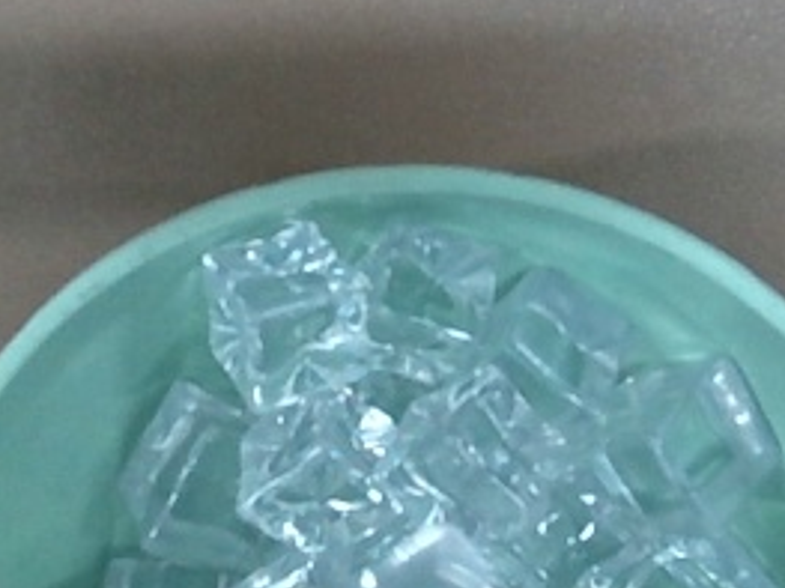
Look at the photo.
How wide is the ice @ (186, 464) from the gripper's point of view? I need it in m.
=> 0.018 meters
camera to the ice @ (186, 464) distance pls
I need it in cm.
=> 17.4 centimeters
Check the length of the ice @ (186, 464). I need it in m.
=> 0.028 meters
